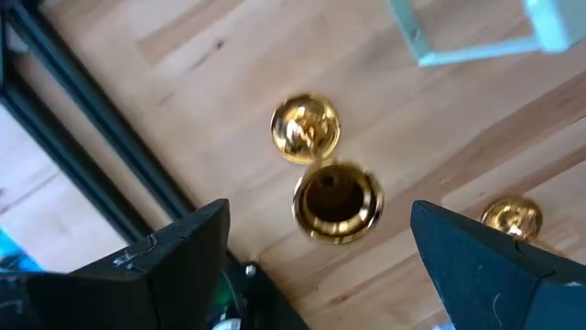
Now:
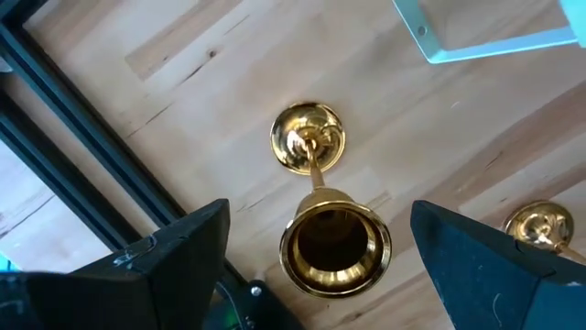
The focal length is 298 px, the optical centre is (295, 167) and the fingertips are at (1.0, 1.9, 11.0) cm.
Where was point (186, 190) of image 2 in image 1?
[188, 173]
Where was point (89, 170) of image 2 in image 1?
[95, 150]
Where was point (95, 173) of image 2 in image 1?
[101, 153]
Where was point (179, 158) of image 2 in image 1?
[184, 143]
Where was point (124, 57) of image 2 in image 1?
[135, 42]
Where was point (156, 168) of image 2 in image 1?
[160, 151]
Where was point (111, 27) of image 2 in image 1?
[124, 12]
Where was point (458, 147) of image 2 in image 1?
[443, 142]
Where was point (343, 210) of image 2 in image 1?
[343, 175]
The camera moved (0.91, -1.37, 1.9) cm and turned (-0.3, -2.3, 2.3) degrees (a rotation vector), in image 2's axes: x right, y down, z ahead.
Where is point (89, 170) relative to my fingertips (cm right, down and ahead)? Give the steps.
In image 1: (95, 150)
Lens distortion: small
Corrected for the turn = (95, 150) rotated by (0.3, 2.3, -2.3) degrees = (111, 156)
Parallax in x = 111 - 89 = 22 px
Pixels from centre = 111 - 295 = -184 px
Depth = (focal length · move right - pixels from centre · move ahead) / parallax = (298 · 0.91 - (-184) · 1.9) / 22 = (271.18 - (-349.6)) / 22 = 620.78 / 22 = 28.2 cm
Right of the camera ≈ -19.7 cm
Down from the camera ≈ 0.3 cm
From the fingertips = (right, down, depth) - fingertips = (-19.7, 0.3, 28.2) - (1.0, 1.9, 11.0) = (-20.7, -1.6, 17.2) cm
Would the fingertips close on that exact spot? no
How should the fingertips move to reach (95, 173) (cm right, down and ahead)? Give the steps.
In image 1: (101, 153)
Lens distortion: small
Corrected for the turn = (101, 153) rotated by (0.3, 2.3, -2.3) degrees = (117, 159)
Parallax in x = 117 - 95 = 22 px
Pixels from centre = 117 - 295 = -178 px
Depth = (focal length · move right - pixels from centre · move ahead) / parallax = (298 · 0.91 - (-178) · 1.9) / 22 = (271.18 - (-338.2)) / 22 = 609.38 / 22 = 27.7 cm
Right of the camera ≈ -18.8 cm
Down from the camera ≈ 0.6 cm
From the fingertips = (right, down, depth) - fingertips = (-18.8, 0.6, 27.7) - (1.0, 1.9, 11.0) = (-19.8, -1.3, 16.7) cm
Would the fingertips close on that exact spot? no
